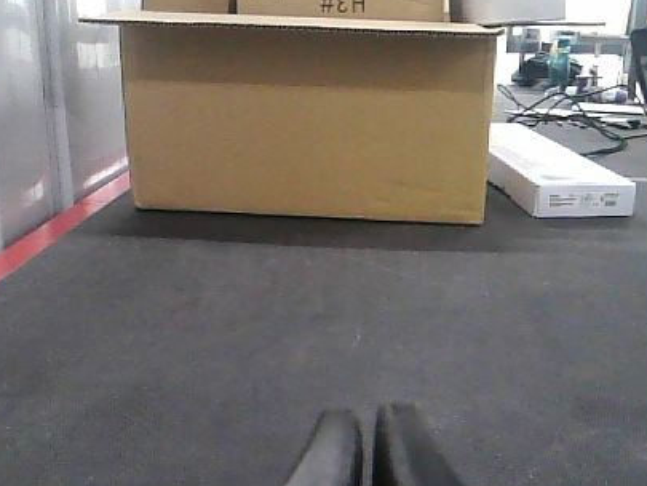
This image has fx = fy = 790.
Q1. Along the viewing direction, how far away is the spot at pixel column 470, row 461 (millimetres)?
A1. Approximately 465 millimetres.

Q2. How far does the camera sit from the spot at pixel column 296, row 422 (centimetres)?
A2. Approximately 50.3 centimetres.

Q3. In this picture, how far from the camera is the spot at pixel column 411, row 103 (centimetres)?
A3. Approximately 93.9 centimetres.

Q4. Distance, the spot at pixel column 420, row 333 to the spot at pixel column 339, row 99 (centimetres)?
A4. Approximately 38.9 centimetres.

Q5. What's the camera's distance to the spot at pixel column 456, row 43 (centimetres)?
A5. Approximately 91.1 centimetres.

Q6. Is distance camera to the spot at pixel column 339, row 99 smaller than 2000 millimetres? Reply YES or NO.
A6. YES.

